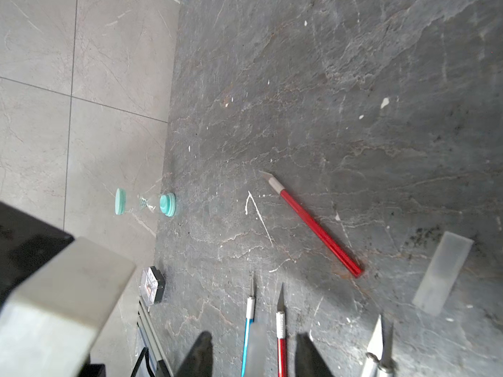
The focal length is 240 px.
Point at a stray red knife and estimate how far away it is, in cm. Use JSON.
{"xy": [314, 224], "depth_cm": 19.0}
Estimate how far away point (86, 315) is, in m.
0.057
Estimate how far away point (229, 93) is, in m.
0.318
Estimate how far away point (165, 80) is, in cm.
58.0
